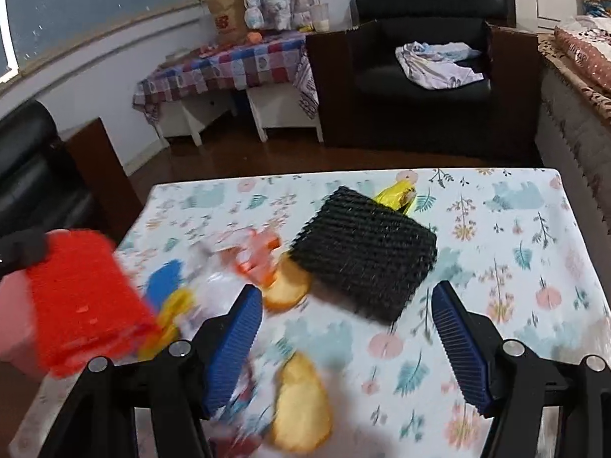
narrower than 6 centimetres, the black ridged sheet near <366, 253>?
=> No
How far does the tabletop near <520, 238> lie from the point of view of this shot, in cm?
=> 24 centimetres
